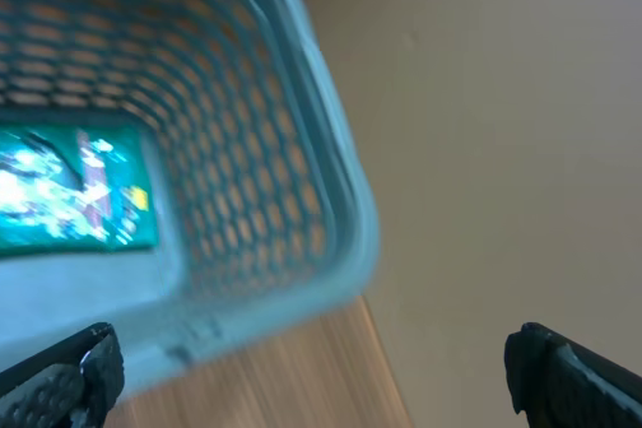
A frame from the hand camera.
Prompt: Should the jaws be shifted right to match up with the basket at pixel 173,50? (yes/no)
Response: No

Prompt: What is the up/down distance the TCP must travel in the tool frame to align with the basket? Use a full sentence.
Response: In the end effector frame, the vertical misalignment between the approach axis and the basket is 2.6 centimetres up.

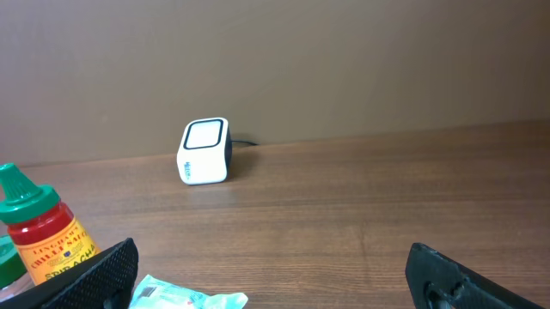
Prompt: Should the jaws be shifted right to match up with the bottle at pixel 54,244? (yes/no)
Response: No

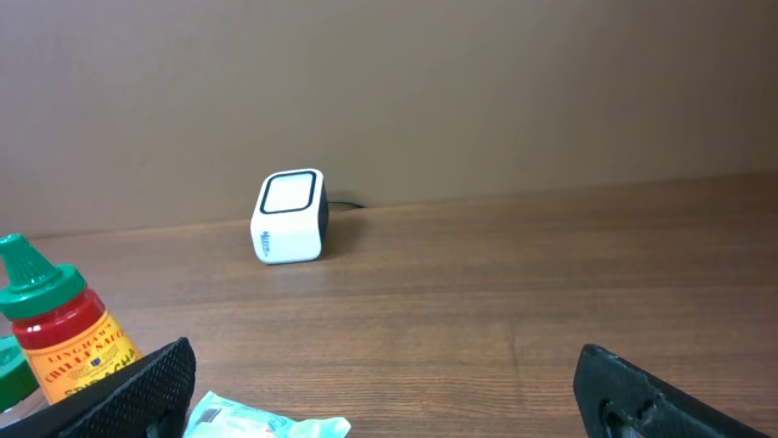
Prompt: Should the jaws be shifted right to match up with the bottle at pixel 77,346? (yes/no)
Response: No

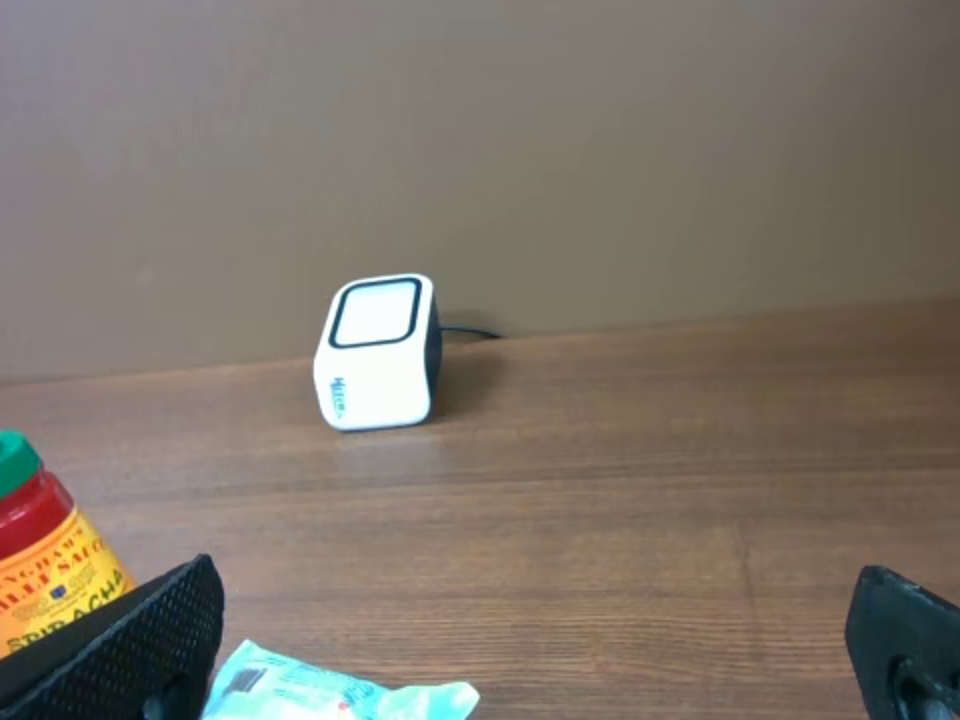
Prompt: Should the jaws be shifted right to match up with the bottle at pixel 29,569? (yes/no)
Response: No

